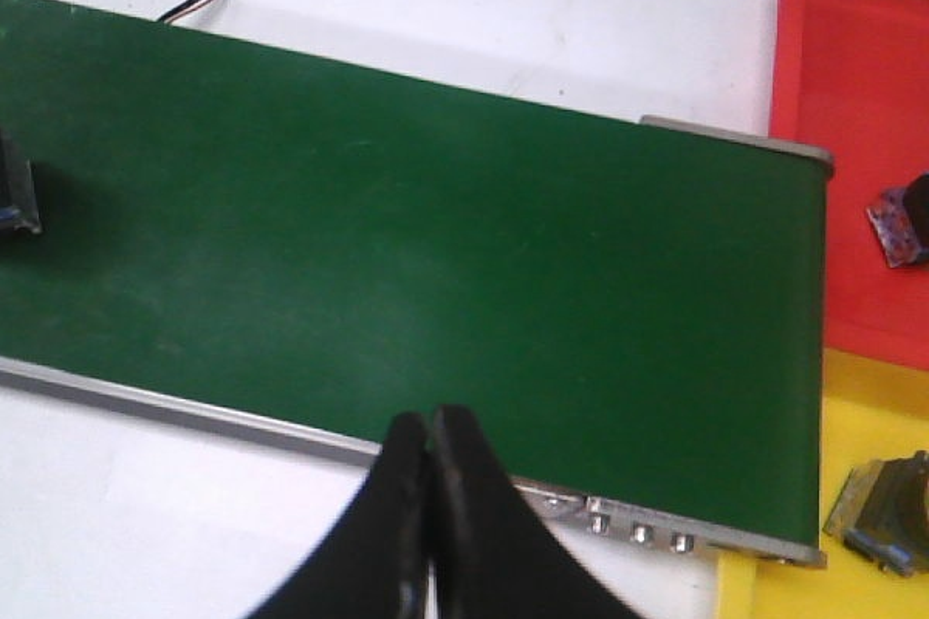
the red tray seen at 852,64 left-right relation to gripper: right
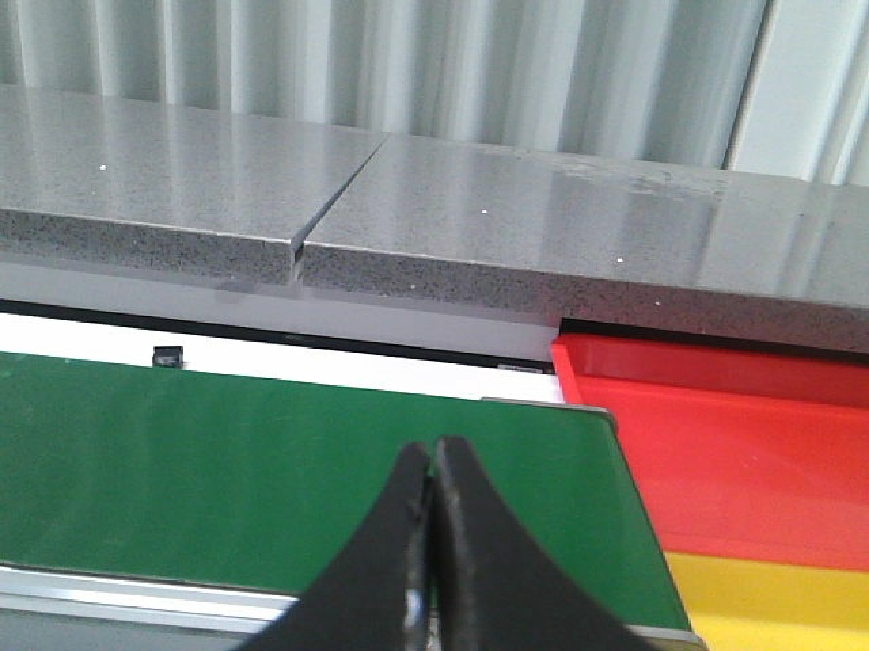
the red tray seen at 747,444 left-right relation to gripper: right
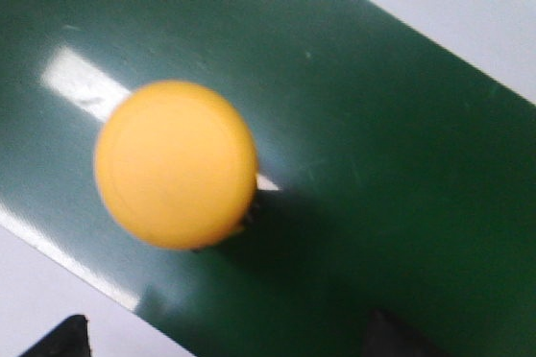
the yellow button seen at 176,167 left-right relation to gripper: left
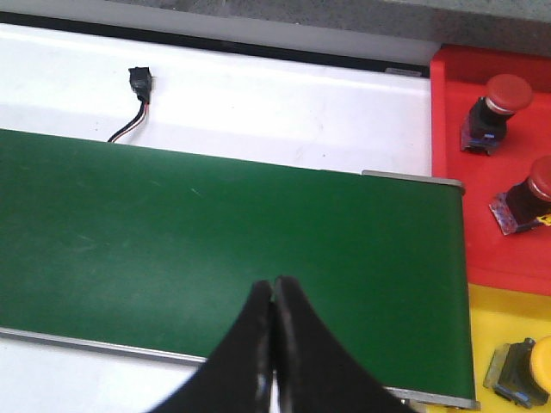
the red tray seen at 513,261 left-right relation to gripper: right
